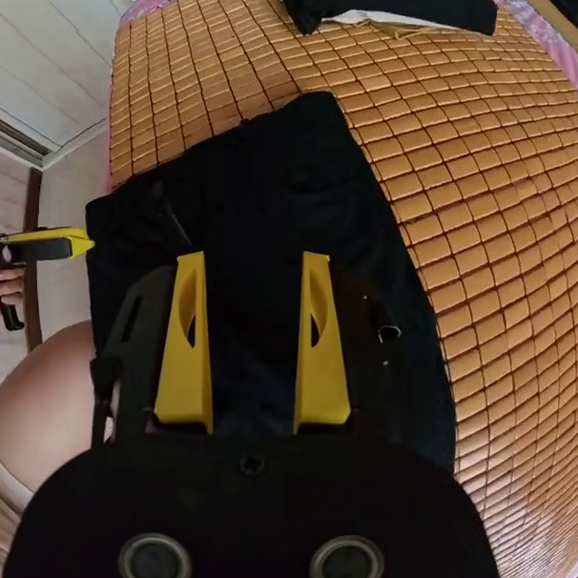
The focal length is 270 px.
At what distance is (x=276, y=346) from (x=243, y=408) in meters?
0.063

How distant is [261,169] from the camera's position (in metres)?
0.237

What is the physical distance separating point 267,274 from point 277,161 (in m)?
0.108

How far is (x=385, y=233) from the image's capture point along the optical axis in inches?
9.02

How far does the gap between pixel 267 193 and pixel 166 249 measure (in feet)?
0.371

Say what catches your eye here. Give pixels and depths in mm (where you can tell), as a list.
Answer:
- mat [520, 188]
- black pants [272, 207]: 235 mm

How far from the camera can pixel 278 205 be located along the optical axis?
0.768ft

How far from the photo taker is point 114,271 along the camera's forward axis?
246mm

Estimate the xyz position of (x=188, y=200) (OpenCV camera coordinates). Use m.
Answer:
(-0.099, -0.086, 0.242)

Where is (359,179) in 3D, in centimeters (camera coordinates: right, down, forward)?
(6.7, -9.9, 23.2)

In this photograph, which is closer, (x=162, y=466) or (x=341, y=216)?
(x=162, y=466)

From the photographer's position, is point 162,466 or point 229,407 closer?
point 162,466

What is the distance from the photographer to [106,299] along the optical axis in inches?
9.92

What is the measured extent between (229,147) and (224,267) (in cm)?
12.4

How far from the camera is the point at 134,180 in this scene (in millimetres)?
249

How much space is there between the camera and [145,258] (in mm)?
244

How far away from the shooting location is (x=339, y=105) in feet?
0.783
